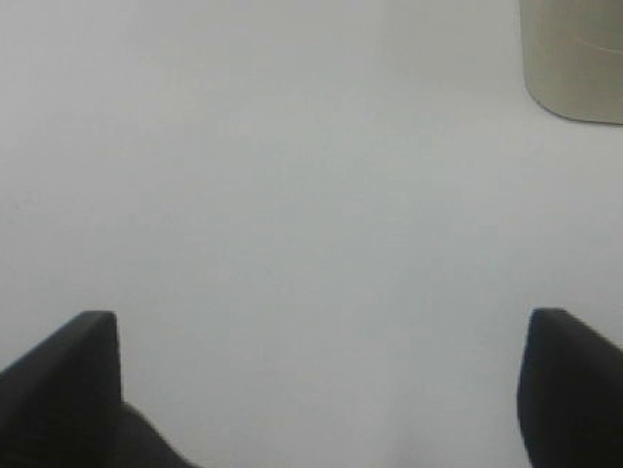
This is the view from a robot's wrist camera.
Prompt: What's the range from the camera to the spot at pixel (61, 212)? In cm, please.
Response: 37.1 cm

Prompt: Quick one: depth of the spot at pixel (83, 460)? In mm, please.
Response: 106 mm

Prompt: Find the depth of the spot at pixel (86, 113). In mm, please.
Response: 400 mm

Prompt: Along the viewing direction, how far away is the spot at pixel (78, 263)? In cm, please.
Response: 35.8 cm

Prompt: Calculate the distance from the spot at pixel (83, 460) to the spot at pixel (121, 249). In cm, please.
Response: 26.5 cm

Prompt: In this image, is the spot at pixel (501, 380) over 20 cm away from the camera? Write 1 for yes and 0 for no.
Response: 1

